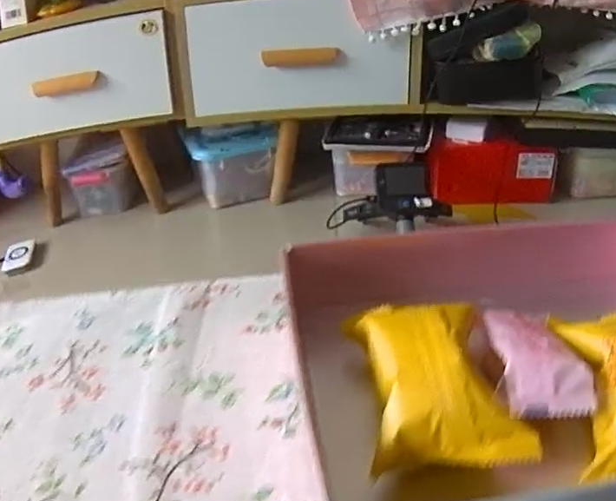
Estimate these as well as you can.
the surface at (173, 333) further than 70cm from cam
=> No
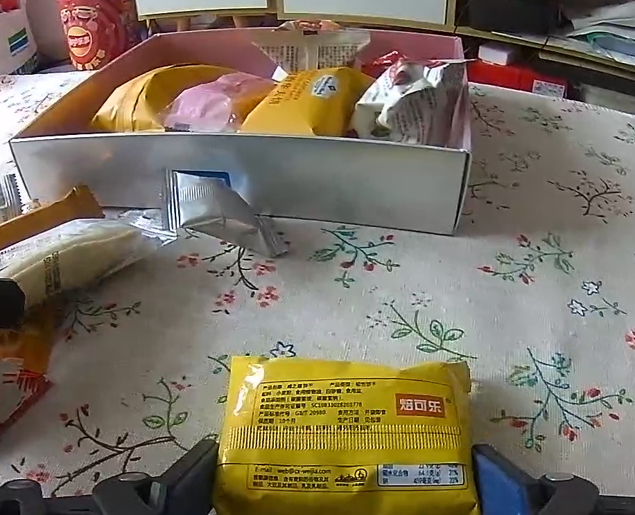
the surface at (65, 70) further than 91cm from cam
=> Yes
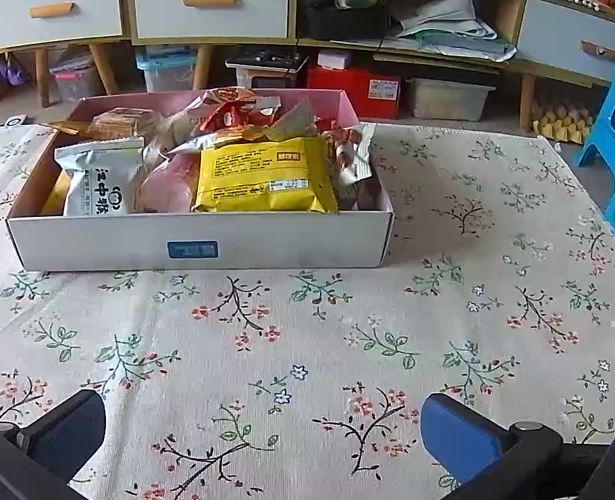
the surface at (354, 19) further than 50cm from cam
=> Yes
